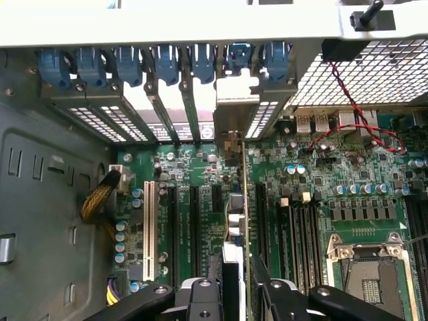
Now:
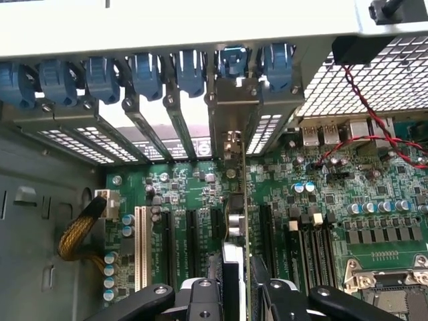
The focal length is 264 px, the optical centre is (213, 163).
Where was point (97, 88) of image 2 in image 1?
[125, 72]
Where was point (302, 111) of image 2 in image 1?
[297, 100]
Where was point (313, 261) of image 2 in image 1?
[301, 235]
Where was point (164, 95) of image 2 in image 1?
[179, 81]
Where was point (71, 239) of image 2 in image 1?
[93, 204]
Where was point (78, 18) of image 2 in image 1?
[118, 15]
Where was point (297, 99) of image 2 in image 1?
[292, 89]
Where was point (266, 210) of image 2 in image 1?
[261, 188]
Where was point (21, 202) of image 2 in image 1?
[53, 168]
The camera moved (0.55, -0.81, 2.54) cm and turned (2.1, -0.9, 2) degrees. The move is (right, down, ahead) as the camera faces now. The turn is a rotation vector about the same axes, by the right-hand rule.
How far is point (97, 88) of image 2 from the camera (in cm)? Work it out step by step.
Same point in image 1: (125, 72)
Lens distortion: small
Corrected for the turn = (125, 72) rotated by (-2.1, 0.9, -2) degrees = (128, 86)
Parallax in x = 128 - 97 = 31 px
Pixels from centre = 128 - 213 = -85 px
Depth = (focal length * move right - pixels from centre * move ahead) / parallax = (264 * 0.55 - (-85) * 2.54) / 31 = (145.2 - (-215.9)) / 31 = 361.1 / 31 = 11.6 cm
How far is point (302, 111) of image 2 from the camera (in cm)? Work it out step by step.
Same point in image 1: (297, 100)
Lens distortion: small
Corrected for the turn = (297, 100) rotated by (-2.1, 0.9, -2) degrees = (299, 107)
Parallax in y = 107 - 111 = -4 px, too small to triangulate
Depth by eye: about 19.4 cm
